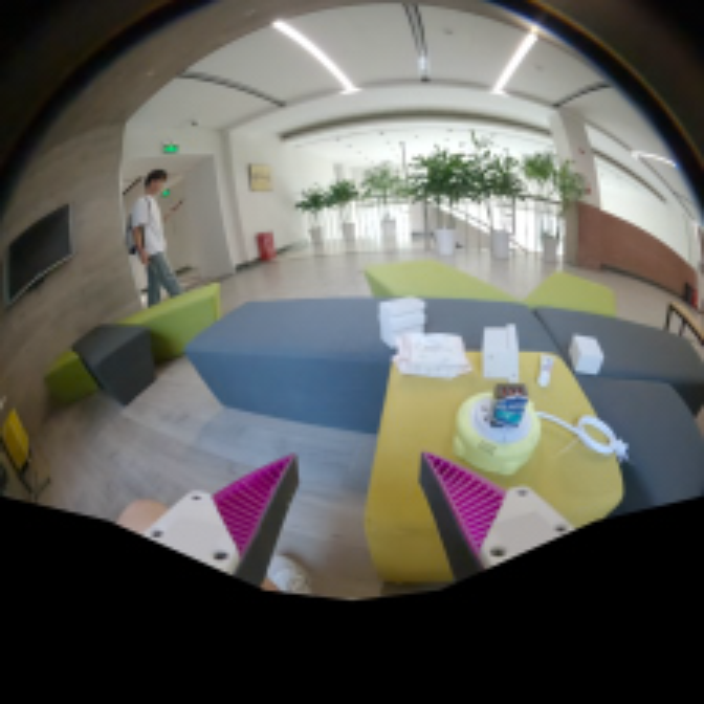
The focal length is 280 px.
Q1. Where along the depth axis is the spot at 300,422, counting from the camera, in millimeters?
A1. 1034

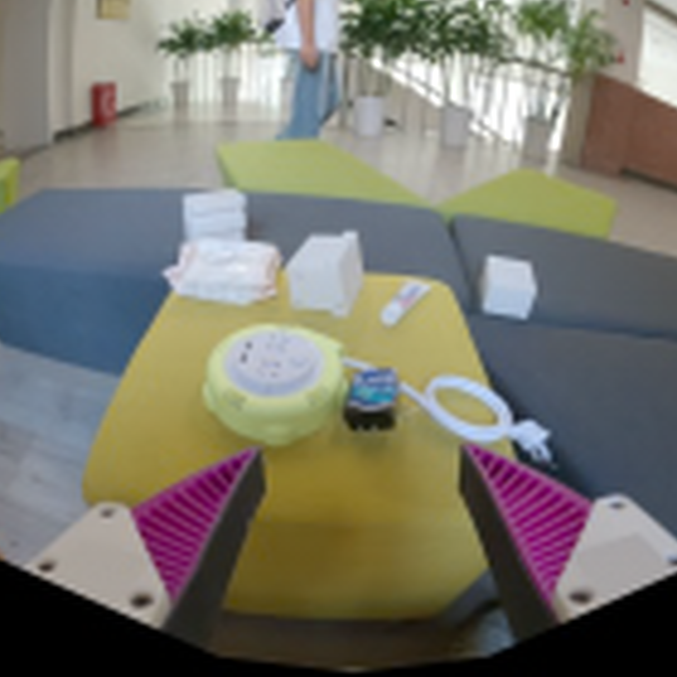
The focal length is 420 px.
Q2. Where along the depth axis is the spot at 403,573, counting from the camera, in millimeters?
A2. 403

